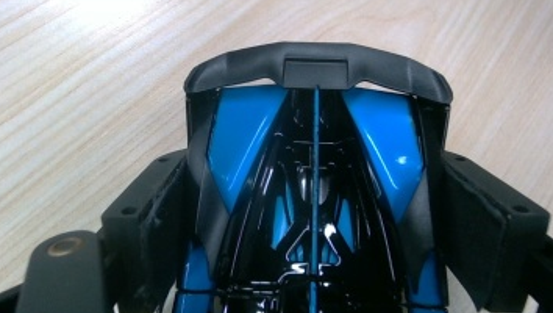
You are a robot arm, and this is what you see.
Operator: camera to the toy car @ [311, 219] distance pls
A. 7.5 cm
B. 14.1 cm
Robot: A.
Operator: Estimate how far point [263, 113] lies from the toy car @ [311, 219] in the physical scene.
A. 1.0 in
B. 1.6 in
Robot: A.
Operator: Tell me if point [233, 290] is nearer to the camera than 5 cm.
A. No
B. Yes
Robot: A.
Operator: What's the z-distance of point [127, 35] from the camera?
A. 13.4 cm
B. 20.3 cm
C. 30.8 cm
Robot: A.
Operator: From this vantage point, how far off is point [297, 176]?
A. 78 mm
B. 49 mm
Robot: A.
